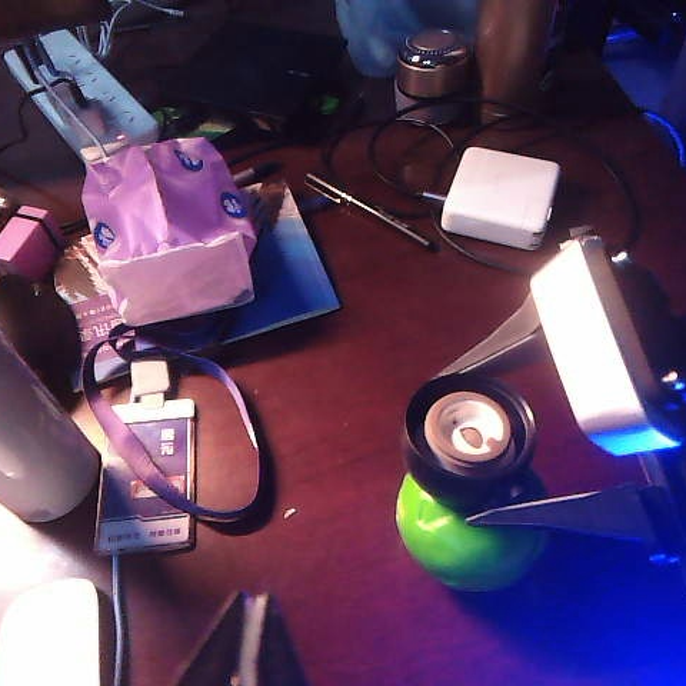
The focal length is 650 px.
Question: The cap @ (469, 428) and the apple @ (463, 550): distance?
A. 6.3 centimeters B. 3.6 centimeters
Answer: A. 6.3 centimeters

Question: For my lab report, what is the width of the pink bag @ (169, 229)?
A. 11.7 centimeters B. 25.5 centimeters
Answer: A. 11.7 centimeters

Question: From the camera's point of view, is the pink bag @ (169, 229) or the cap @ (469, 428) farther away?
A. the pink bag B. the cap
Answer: A. the pink bag

